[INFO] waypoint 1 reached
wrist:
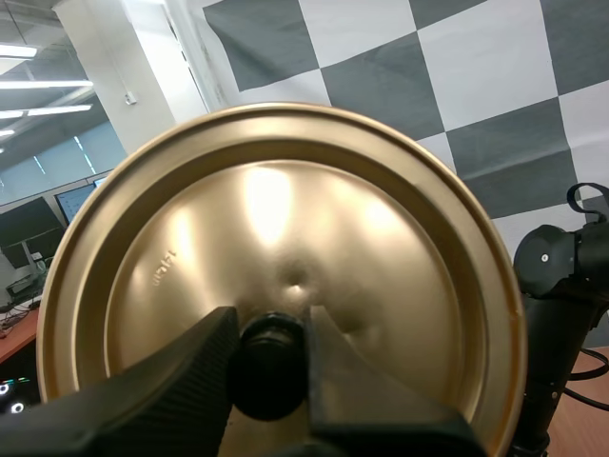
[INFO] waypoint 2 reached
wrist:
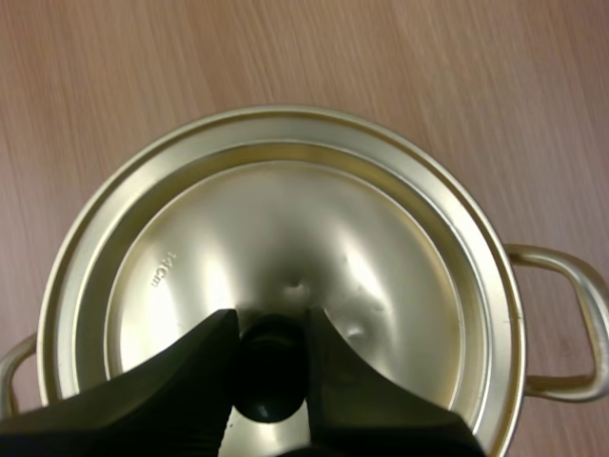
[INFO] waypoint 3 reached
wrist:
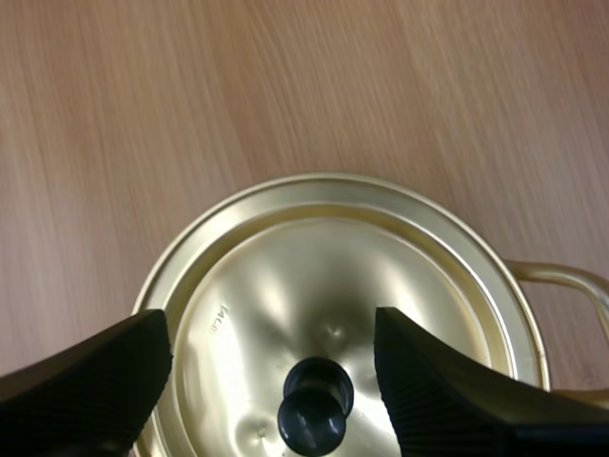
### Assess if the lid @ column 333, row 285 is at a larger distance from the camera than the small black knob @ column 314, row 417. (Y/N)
Y

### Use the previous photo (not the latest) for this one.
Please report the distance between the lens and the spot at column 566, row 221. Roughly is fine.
0.2 meters

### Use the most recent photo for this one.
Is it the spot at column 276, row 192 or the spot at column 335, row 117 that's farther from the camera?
the spot at column 335, row 117

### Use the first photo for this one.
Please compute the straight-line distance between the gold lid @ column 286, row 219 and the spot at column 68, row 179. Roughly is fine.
5.5 meters

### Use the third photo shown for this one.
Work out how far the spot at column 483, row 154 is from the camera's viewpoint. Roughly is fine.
0.2 meters

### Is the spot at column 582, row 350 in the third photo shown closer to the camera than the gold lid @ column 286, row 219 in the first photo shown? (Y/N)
N

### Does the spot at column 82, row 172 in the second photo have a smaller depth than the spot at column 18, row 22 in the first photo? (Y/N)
Y

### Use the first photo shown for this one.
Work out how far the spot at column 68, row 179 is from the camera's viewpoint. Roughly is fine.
4.7 meters

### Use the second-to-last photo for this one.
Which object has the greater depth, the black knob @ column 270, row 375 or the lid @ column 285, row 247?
the lid

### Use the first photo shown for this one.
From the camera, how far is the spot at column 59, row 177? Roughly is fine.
4.7 meters

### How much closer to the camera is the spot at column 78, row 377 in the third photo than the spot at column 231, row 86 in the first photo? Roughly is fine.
0.6 meters

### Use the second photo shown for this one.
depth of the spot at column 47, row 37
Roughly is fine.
0.2 meters

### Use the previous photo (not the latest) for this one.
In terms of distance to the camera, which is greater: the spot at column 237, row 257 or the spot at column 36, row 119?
the spot at column 36, row 119

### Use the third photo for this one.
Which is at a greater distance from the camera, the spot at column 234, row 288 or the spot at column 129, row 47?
the spot at column 129, row 47

